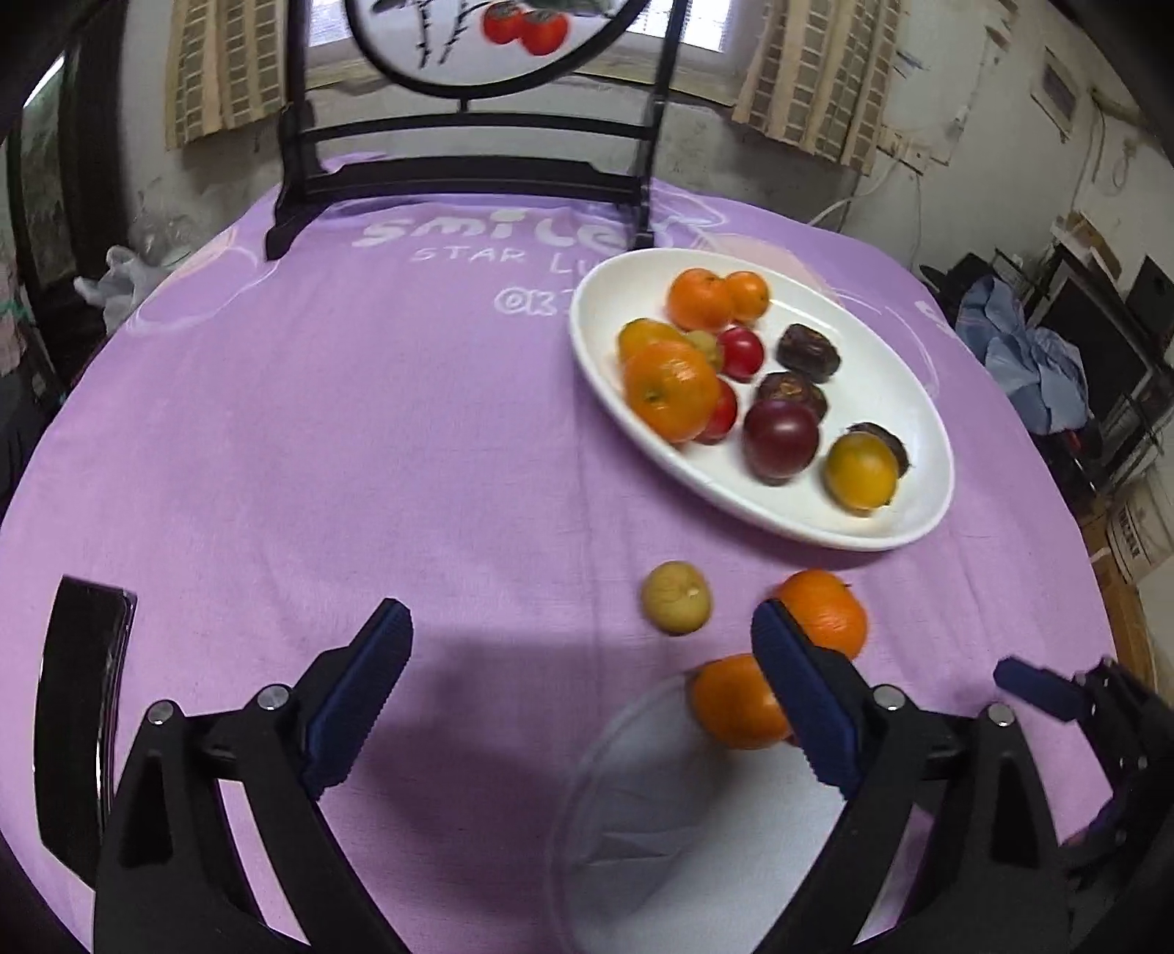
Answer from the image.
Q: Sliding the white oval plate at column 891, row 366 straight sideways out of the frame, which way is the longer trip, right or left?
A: left
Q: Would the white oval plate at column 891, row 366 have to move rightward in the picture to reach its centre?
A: no
